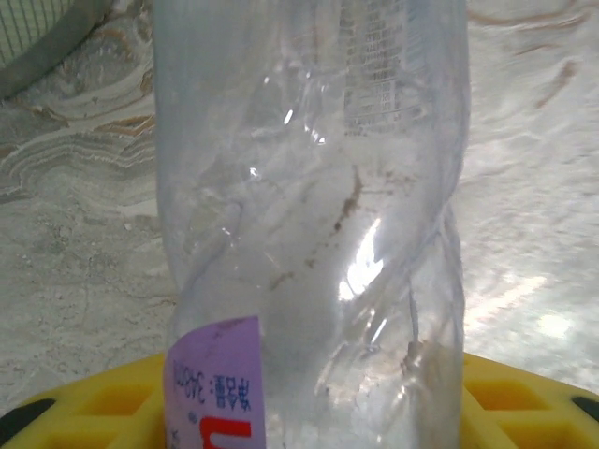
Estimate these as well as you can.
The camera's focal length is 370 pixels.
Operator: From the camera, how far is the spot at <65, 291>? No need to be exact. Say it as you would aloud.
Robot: fourteen centimetres
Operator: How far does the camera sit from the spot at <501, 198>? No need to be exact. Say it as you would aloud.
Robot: fourteen centimetres
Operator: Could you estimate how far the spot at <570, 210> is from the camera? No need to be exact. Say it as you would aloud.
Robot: fourteen centimetres
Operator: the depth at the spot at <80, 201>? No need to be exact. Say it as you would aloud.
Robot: fourteen centimetres
